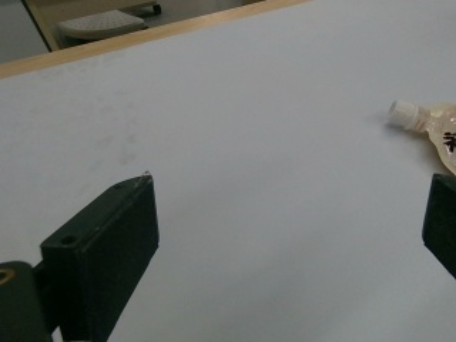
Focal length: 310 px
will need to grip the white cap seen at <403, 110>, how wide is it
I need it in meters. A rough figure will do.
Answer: 0.02 meters
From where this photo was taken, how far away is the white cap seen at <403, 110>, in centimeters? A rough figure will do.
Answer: 23 centimeters
